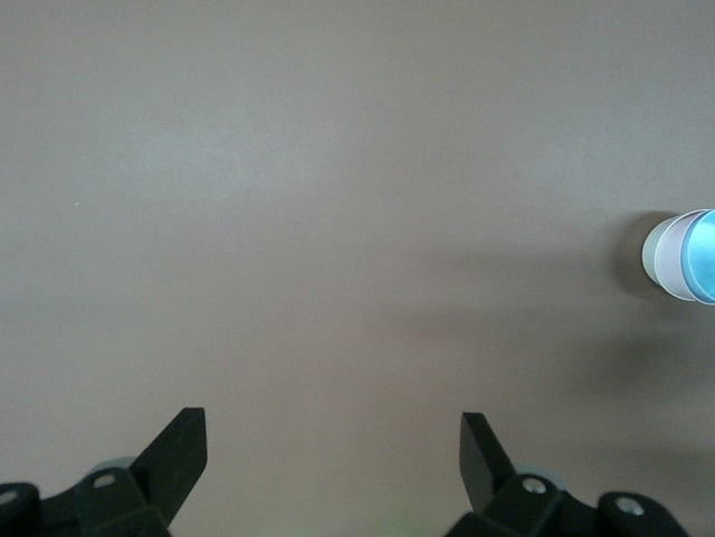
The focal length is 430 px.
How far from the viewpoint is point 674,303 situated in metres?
0.601

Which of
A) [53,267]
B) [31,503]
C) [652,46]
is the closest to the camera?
[31,503]

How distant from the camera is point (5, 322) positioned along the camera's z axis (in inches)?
24.71

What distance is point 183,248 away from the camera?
606mm

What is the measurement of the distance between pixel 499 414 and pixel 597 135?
0.408 m

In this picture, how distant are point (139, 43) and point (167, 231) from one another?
0.814 feet

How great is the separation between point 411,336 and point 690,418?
42.5 centimetres

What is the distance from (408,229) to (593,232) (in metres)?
0.255

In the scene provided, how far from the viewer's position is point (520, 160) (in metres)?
0.580

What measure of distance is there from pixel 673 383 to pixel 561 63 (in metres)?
0.474

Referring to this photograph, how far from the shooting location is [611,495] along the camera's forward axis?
4.03 inches

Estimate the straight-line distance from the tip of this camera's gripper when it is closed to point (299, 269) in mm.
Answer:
454

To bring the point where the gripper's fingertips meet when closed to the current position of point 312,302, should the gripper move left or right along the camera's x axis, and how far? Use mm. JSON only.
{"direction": "left", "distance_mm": 59}

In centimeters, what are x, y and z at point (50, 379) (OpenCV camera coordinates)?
(-46.3, 15.9, 64.0)

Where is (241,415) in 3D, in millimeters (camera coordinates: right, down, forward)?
(-177, 211, 641)

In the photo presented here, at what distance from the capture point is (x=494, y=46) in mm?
559

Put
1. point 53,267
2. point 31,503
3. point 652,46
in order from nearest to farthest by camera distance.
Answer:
point 31,503 < point 652,46 < point 53,267

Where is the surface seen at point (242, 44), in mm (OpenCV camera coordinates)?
(-155, -300, 564)

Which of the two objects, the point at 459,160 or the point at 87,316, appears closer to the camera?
the point at 459,160

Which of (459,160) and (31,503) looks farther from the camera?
(459,160)

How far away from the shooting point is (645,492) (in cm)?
64.1

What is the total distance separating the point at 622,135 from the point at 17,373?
3.035 ft

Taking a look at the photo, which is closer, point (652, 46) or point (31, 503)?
point (31, 503)

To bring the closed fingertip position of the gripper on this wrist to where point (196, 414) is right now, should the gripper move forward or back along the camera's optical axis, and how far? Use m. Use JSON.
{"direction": "back", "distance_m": 0.020}

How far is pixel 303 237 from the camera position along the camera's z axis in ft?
1.970

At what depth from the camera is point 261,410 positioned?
0.639 m

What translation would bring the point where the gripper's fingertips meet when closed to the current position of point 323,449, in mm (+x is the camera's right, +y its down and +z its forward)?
(-46, 200, 482)
